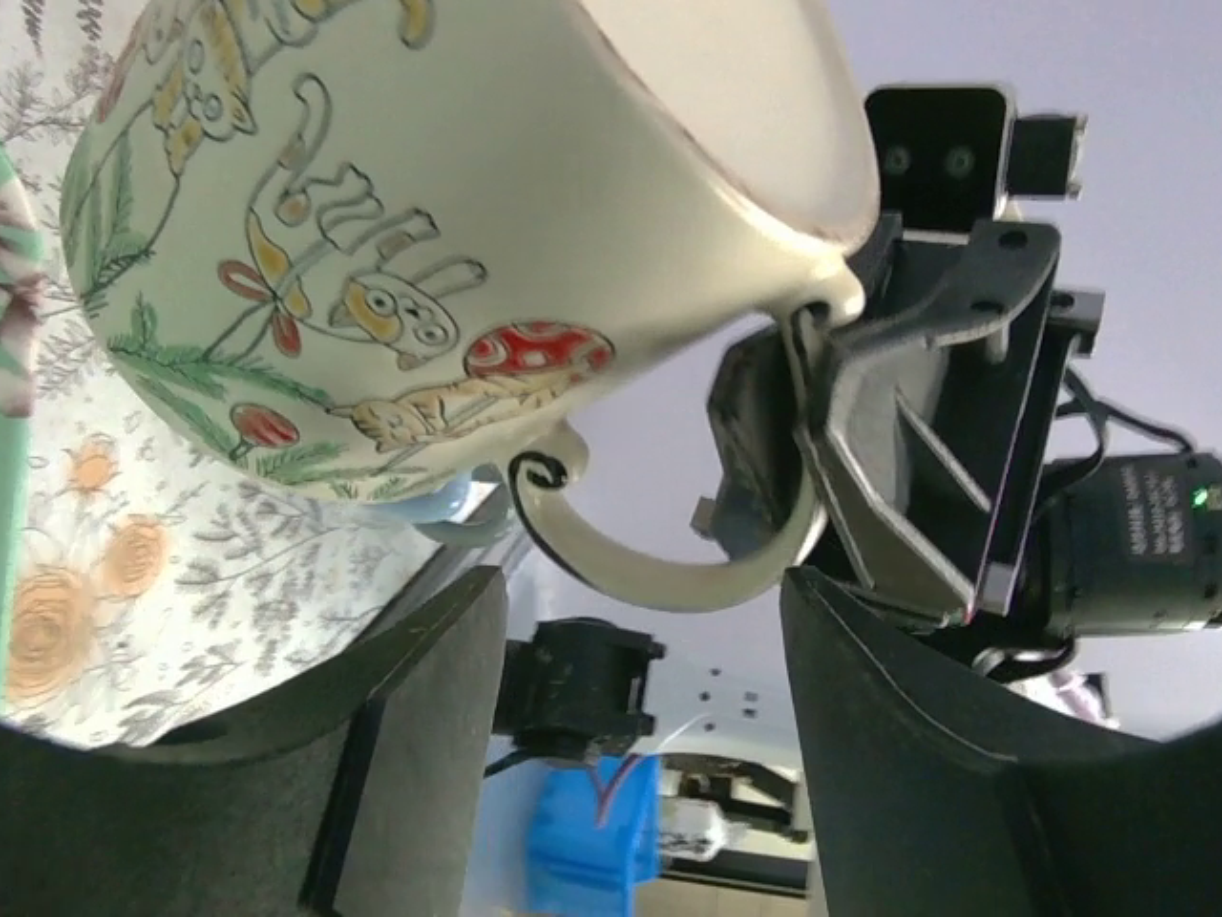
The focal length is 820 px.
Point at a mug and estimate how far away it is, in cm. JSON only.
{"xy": [426, 205], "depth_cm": 9.9}
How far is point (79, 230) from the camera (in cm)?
12.7
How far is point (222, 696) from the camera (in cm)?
34.3
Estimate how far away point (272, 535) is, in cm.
37.0
